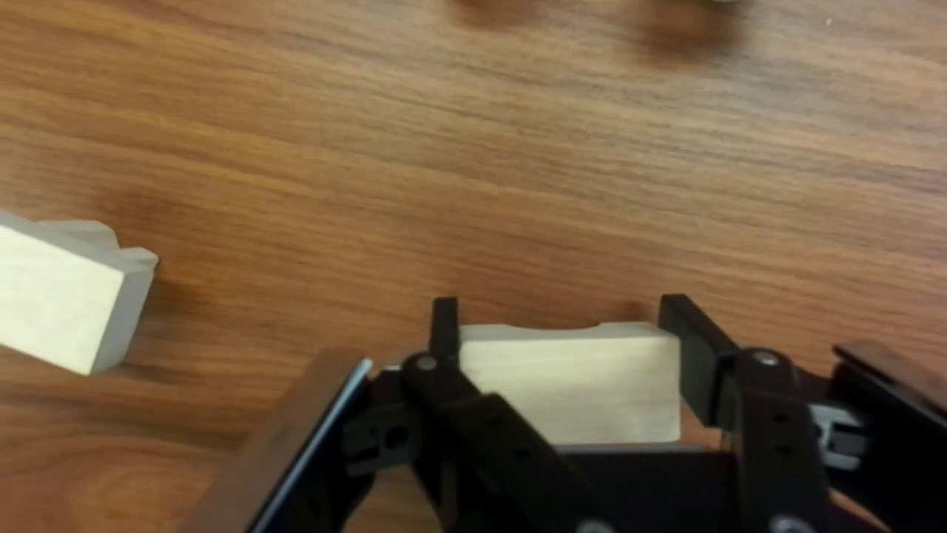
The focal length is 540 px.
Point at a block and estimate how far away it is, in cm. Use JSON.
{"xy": [74, 280], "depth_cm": 15.5}
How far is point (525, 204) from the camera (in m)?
0.184
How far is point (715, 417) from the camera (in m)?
0.132
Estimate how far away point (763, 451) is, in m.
0.086
